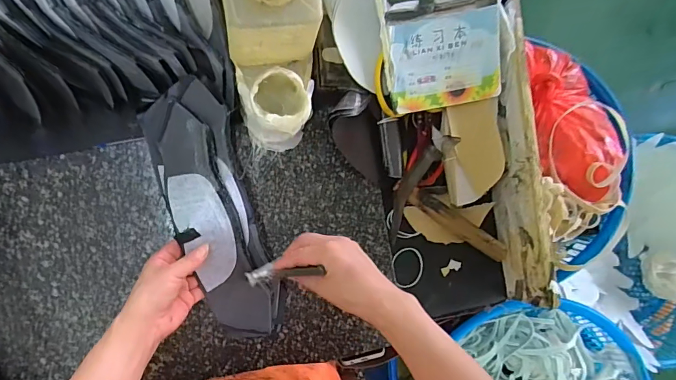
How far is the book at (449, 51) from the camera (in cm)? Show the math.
Edges: (384, 57), (500, 57)
True size ≈ 14.6 cm
Size in the image = 500 - 384 = 116 px
Focal length ≈ 400 px
Distance from the camera = focal length * true size / size in the image = 400 * 14.6 / 116 = 50.3 cm
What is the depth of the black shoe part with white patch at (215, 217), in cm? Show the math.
Edges: (174, 83), (252, 335)
True size ≈ 32.9 cm
Size in the image = sqrt((252 - 174)^2 + (335 - 83)^2) = 264 px
Distance from the camera = focal length * true size / size in the image = 400 * 32.9 / 264 = 49.8 cm
